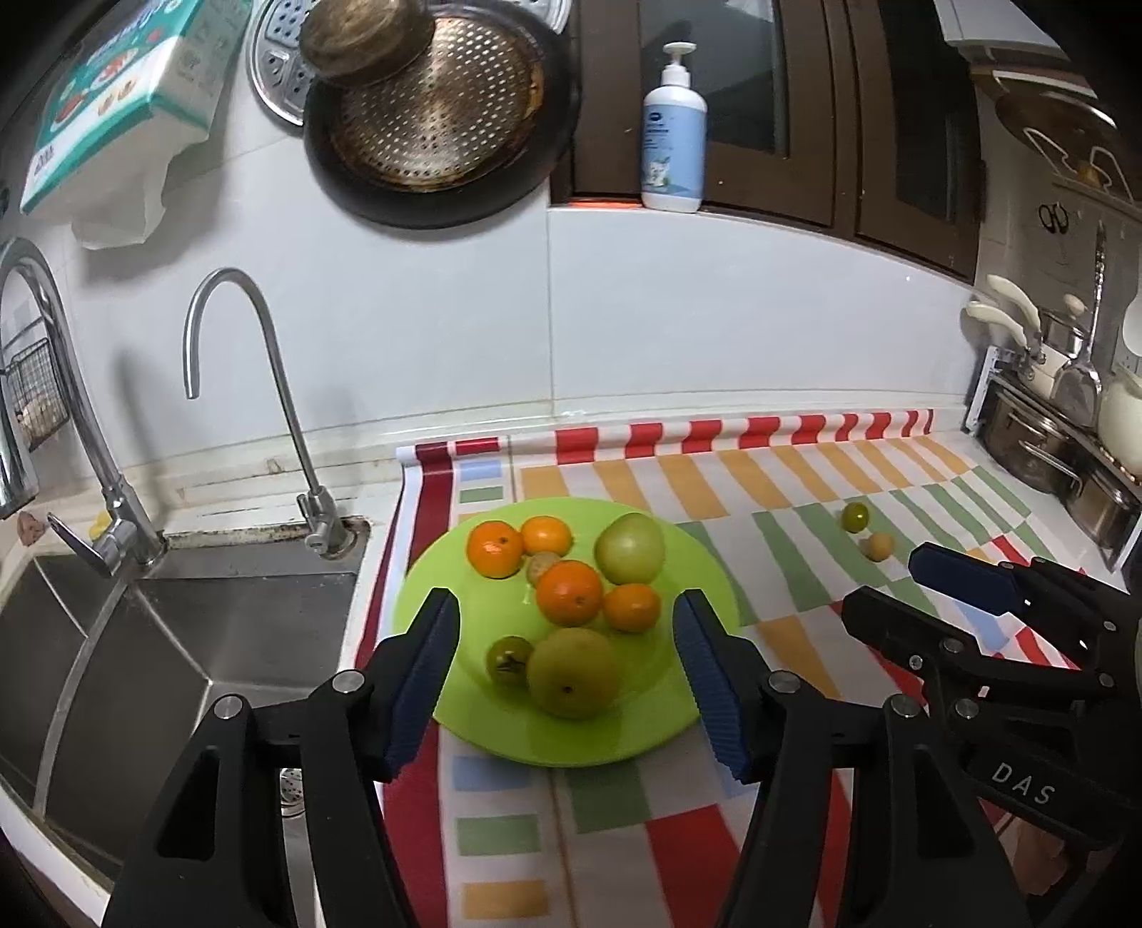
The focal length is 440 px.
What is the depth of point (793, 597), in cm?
28.8
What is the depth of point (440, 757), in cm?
19.7
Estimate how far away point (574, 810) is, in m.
0.17
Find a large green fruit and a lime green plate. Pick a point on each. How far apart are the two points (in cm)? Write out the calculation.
Large green fruit: at (632, 546), depth ≈ 27.9 cm
Lime green plate: at (501, 719), depth ≈ 20.6 cm
Difference across the image ≈ 11.4 cm
Depth difference = 27.9 − 20.6 = 7.3 cm
Straight-line distance = √(difference across the image² + depth difference²) = √(11.4² + 7.3²) = 13.5 cm
